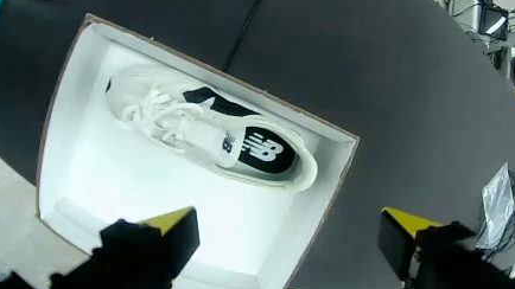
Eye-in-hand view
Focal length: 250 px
Taking depth into account, the shoe @ (171, 107) and the white shoebox @ (103, 174) are 0.190 metres apart.
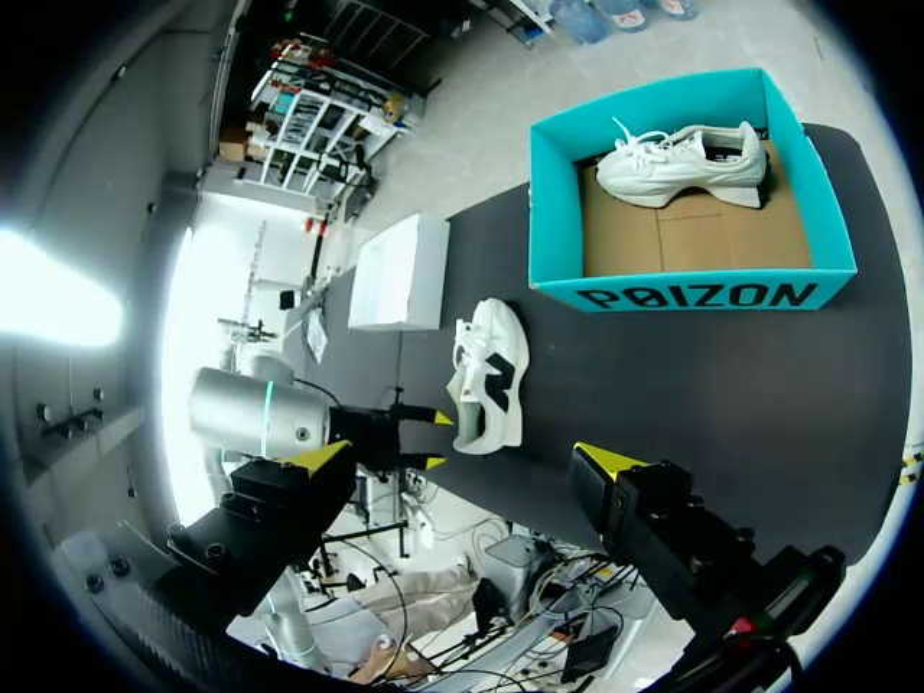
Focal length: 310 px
Taking depth into account, the white shoebox @ (399, 277) and the shoe @ (493, 350) are 0.509 metres apart.
